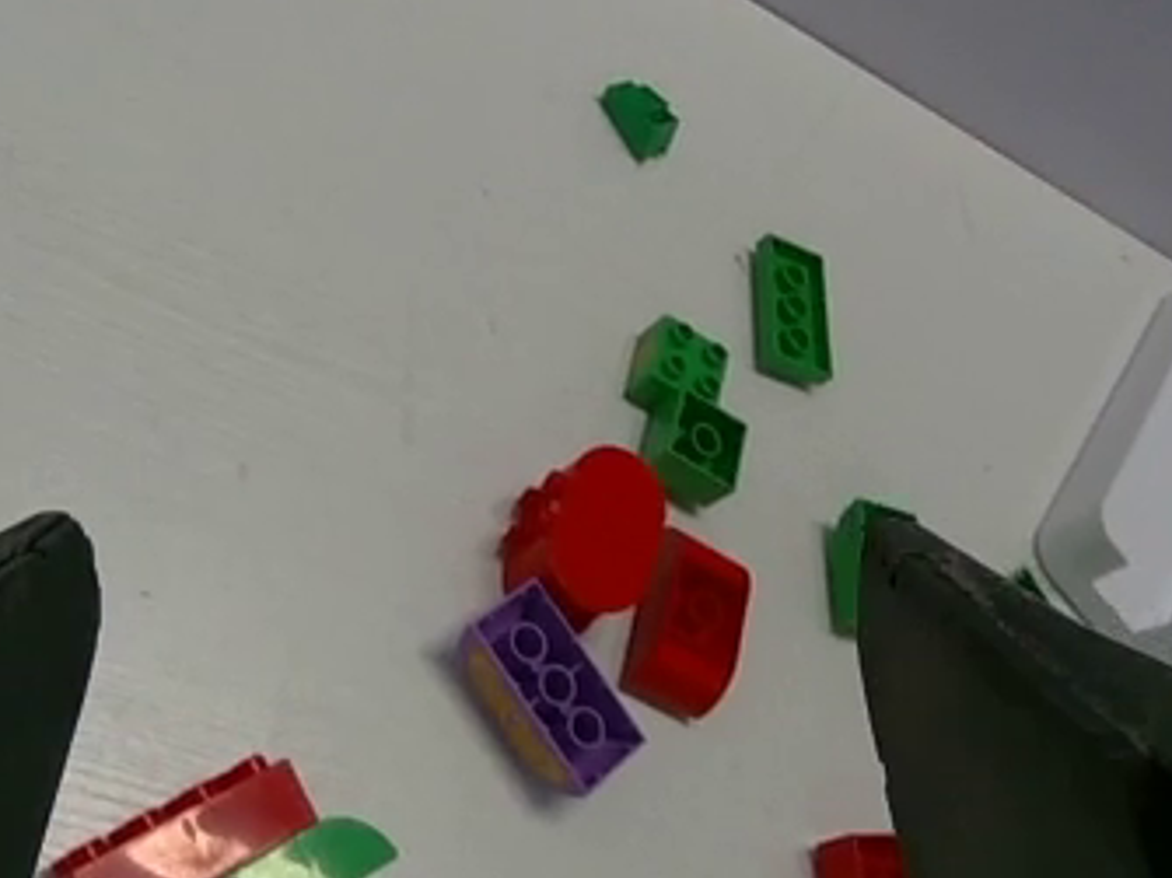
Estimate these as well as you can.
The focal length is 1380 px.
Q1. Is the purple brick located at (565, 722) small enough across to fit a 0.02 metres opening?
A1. Nope

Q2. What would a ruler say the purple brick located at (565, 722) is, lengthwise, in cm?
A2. 6.3 centimetres

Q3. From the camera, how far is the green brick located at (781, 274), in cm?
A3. 59.1 centimetres

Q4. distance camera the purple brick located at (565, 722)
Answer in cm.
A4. 42.7 centimetres

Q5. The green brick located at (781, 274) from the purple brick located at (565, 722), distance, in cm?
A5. 24.5 centimetres

